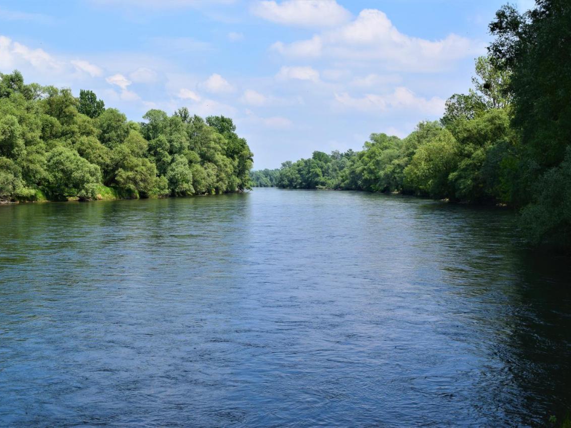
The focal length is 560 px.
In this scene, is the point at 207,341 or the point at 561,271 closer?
the point at 207,341

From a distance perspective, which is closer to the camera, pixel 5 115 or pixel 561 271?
pixel 561 271

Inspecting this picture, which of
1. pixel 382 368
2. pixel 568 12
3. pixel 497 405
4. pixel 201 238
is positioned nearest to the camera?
pixel 497 405

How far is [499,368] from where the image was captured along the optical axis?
1453 cm

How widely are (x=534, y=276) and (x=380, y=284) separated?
25.4ft

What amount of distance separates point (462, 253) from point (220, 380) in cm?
2499

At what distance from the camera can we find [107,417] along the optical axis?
38.1 feet

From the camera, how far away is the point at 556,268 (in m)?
28.8

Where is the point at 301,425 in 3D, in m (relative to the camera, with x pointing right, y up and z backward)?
(0.32, -4.27, -11.33)

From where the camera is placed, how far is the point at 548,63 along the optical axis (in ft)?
81.9

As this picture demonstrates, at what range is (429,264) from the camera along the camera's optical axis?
1218 inches

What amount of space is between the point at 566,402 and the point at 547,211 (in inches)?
761

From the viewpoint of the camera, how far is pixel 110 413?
1178 centimetres

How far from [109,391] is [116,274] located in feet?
49.7

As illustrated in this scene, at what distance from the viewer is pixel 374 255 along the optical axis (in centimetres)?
3455

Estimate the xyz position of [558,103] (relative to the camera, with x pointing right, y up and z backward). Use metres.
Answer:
(13.54, 5.47, -27.68)

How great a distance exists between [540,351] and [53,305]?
16604mm

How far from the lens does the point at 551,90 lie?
28184 millimetres

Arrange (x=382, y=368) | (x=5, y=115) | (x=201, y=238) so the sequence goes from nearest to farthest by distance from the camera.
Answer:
(x=382, y=368) < (x=201, y=238) < (x=5, y=115)

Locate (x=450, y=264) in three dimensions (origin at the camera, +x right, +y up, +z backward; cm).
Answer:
(915, -279, -3109)

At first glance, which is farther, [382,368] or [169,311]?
[169,311]

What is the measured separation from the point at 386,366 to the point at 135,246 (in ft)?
86.0

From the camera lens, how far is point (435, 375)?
1408 cm
